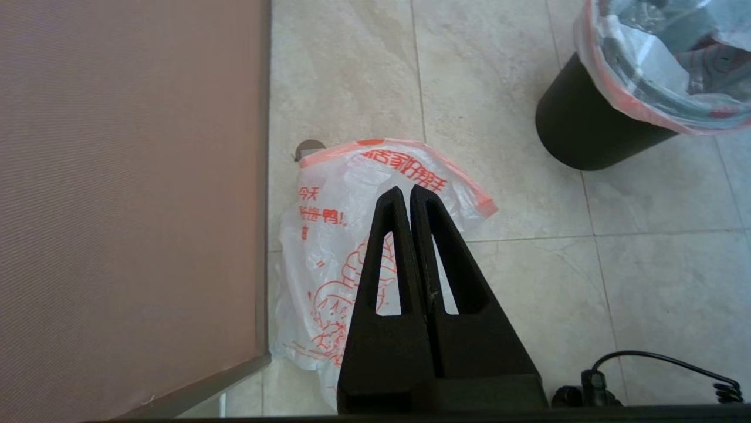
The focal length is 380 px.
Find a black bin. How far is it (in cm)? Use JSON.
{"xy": [587, 130], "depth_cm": 65.4}
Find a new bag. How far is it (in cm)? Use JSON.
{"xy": [335, 234], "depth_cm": 48.4}
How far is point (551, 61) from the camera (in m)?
0.815
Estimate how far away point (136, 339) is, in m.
0.316
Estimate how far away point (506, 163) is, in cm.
74.5
